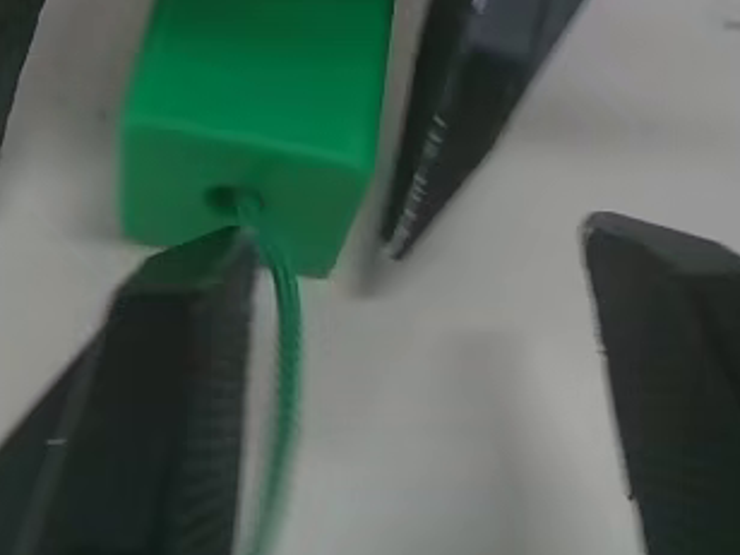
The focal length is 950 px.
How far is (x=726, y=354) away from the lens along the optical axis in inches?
2.74

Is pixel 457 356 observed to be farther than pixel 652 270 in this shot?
Yes

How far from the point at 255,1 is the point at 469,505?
0.209 ft

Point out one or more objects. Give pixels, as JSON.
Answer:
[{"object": "green lace", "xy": [289, 388]}]

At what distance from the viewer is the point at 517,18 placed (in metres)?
0.10

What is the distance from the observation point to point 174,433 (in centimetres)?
6.4

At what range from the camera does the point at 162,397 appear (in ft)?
0.22

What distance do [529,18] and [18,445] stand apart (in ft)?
0.22

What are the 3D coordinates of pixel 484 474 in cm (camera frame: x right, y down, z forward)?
(1.3, 2.3, 11.4)

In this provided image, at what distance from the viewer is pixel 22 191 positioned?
0.388 feet

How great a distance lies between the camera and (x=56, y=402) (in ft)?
0.22

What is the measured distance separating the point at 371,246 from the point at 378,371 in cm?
1.7

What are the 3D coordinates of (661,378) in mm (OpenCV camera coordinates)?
(24, 8, 81)

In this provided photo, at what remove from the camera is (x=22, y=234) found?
0.380ft

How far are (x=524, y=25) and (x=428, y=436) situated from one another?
49 millimetres

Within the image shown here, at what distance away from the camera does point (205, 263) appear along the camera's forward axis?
81 mm
